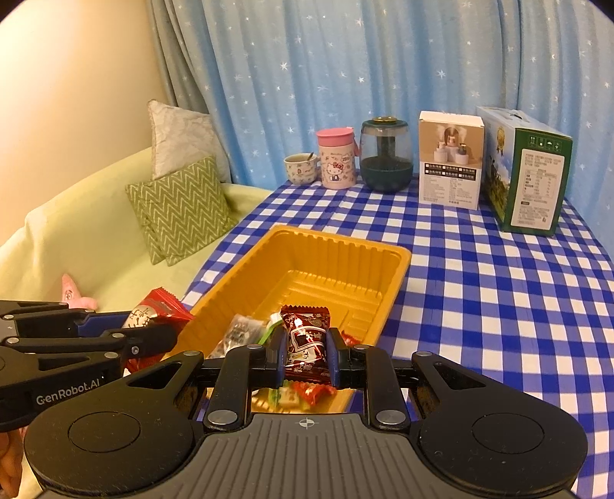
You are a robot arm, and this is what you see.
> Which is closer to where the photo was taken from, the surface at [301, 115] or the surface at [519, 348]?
The surface at [519, 348]
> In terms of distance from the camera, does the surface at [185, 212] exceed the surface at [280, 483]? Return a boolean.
True
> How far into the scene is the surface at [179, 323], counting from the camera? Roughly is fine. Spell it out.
One hundred seventy-six millimetres
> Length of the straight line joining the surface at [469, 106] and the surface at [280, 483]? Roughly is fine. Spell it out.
Seven hundred eighty-nine millimetres
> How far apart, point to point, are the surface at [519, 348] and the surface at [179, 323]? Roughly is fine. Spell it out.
Three hundred sixty-nine millimetres
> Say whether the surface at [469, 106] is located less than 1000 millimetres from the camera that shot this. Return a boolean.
True
